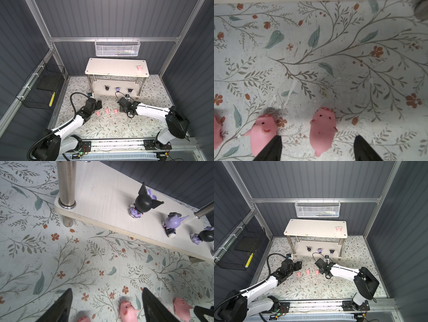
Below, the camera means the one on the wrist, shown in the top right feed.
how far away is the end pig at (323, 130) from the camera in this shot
12.8 centimetres
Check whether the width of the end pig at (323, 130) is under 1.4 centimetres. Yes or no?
no
